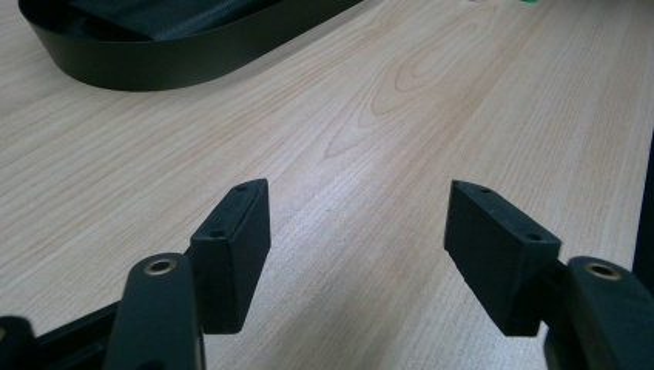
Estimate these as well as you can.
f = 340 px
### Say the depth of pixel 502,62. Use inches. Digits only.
9.5

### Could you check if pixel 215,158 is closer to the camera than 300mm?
Yes.

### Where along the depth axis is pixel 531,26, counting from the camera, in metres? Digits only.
0.281

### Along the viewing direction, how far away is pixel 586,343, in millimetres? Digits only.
53

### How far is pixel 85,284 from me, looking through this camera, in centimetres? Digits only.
12.6

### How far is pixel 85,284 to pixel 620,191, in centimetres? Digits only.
24.8

